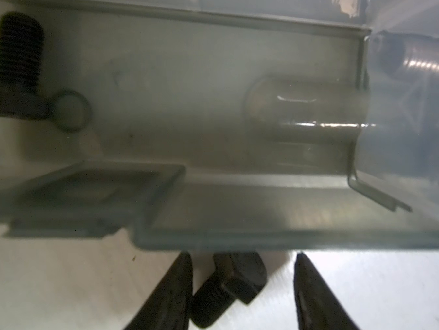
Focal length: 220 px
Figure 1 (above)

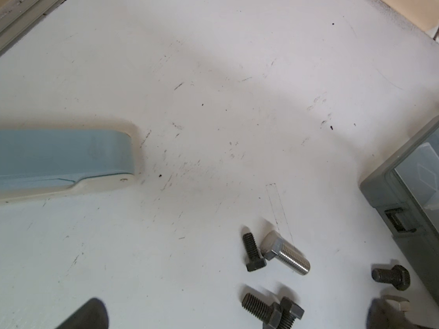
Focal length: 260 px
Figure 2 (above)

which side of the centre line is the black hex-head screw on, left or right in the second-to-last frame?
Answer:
left
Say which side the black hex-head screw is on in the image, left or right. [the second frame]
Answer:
right
